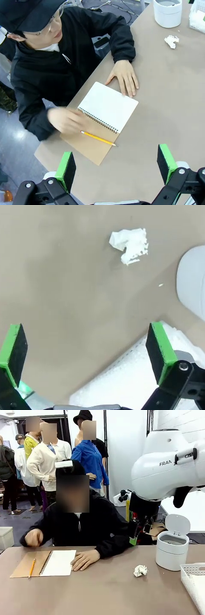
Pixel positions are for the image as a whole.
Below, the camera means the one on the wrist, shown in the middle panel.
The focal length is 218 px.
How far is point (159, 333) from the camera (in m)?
0.12
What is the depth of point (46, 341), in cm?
39.6
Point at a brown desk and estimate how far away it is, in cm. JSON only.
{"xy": [4, 219], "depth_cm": 33.5}
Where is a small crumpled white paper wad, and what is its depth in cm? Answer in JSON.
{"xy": [128, 245], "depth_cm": 36.9}
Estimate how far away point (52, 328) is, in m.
0.39
